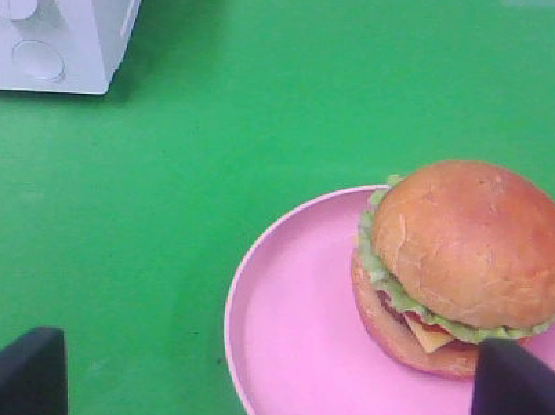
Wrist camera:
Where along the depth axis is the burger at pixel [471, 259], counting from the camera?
0.327 meters

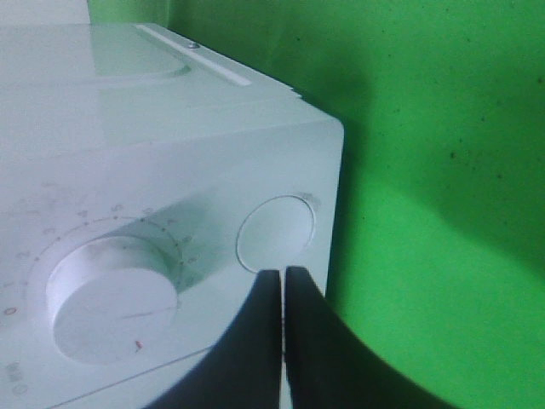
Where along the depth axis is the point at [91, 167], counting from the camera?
0.122 meters

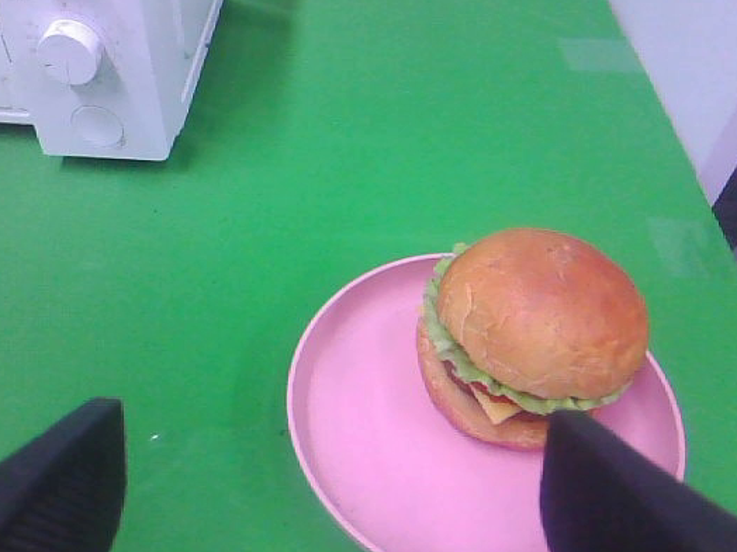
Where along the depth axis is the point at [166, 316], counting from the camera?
0.432 meters

